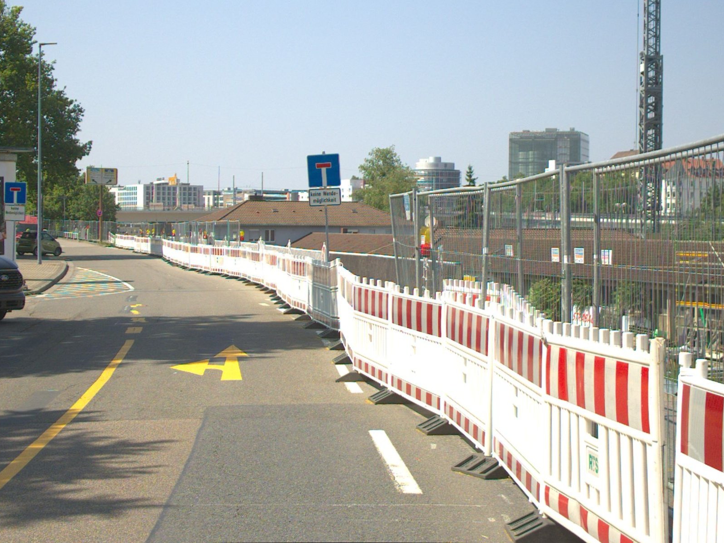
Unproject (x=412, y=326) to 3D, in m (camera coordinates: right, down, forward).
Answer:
(0.45, 0.49, 13.85)

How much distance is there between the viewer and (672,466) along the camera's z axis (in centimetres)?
583

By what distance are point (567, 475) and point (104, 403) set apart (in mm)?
8090

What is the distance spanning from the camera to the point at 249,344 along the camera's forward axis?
2202cm

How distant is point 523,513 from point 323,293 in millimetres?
17375

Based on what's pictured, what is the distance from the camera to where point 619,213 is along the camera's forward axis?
29.7 ft

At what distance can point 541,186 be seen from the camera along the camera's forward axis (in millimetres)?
11009

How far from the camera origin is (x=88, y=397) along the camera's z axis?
1535 cm

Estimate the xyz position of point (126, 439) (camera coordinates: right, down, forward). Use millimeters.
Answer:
(-1833, 1300, 12035)

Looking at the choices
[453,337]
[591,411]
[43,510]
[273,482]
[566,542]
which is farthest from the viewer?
[453,337]

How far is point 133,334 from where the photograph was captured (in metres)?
24.3

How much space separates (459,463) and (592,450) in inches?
146

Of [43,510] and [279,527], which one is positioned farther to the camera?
[43,510]

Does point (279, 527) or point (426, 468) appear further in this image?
point (426, 468)

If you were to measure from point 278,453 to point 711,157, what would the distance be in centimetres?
512

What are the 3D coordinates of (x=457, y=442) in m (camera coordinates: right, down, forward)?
(0.73, 1.30, 11.89)

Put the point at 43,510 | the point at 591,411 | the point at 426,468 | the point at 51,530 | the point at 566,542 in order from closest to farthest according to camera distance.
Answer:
the point at 591,411, the point at 566,542, the point at 51,530, the point at 43,510, the point at 426,468

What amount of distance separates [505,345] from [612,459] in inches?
135

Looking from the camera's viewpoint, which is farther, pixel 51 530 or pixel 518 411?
pixel 518 411

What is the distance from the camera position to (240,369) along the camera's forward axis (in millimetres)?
18400

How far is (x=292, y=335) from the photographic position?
23.7 metres

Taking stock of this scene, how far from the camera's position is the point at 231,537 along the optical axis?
802 centimetres

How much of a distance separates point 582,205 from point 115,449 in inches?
158
